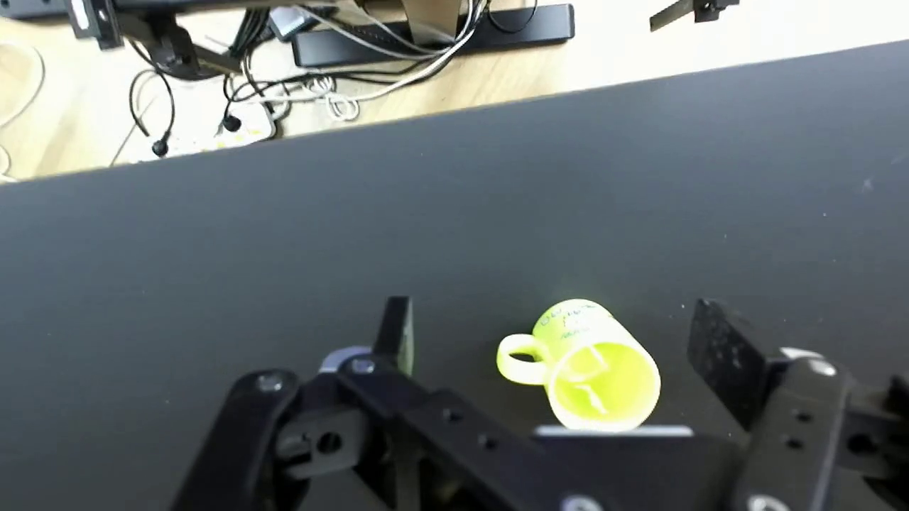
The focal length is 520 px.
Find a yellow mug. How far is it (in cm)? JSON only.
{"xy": [594, 370], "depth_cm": 45.0}
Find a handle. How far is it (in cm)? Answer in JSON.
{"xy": [522, 371], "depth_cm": 42.0}
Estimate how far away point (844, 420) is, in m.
0.094
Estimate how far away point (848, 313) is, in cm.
49.6
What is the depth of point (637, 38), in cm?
117.6
